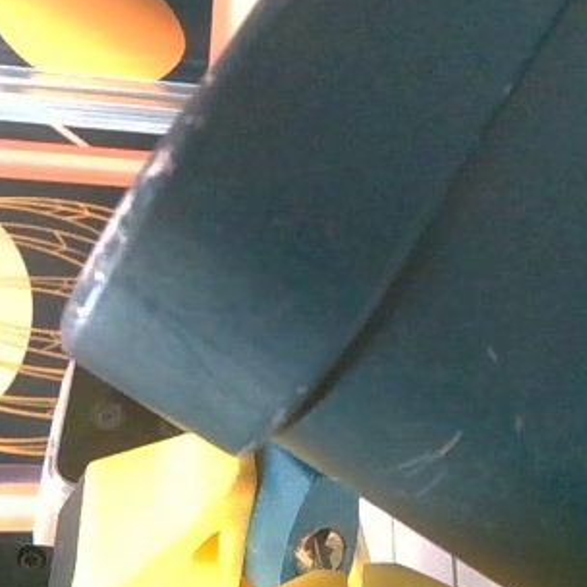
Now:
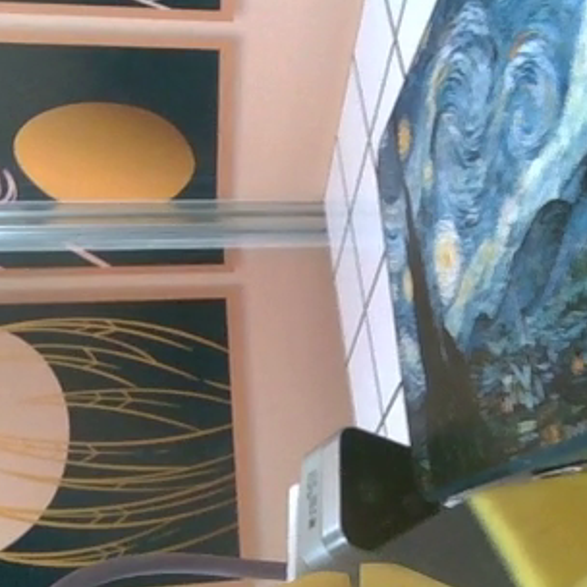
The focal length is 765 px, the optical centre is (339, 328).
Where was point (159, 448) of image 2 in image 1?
hidden
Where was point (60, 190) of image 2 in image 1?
[39, 57]
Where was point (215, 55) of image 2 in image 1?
out of view
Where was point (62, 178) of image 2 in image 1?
[41, 45]
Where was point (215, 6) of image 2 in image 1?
out of view
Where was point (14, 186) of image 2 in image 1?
out of view
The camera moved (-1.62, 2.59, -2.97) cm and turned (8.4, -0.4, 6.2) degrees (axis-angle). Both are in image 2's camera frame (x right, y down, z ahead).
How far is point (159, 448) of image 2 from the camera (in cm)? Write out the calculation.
In image 1: hidden, so can't triangulate
Estimated depth ≈ 75.8 cm
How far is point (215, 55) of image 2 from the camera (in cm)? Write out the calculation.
In image 1: out of view, so can't triangulate
Estimated depth ≈ 69.0 cm
